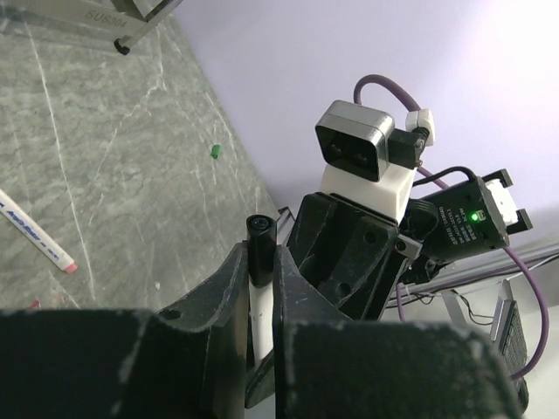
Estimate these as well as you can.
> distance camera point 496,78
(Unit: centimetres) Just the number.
64
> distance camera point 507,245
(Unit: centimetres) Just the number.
24
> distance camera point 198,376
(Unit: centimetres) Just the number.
5
